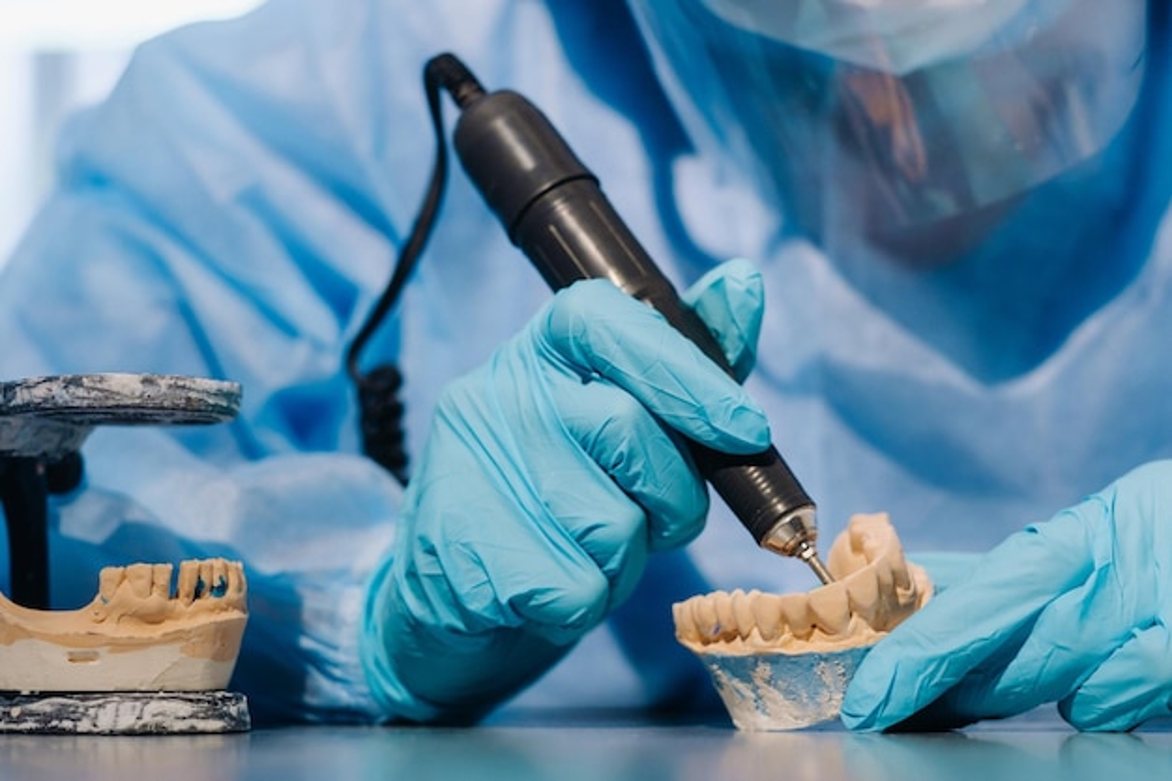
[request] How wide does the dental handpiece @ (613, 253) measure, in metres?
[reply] about 0.026 metres
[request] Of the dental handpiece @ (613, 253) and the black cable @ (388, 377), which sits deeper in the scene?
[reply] the black cable
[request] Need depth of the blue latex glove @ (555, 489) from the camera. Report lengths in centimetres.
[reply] about 62.1 centimetres
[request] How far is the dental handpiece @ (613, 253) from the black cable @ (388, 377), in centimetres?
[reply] about 15.3 centimetres
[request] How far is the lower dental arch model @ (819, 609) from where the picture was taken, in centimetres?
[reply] about 56.9 centimetres
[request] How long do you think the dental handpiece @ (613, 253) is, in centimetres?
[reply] about 17.0 centimetres
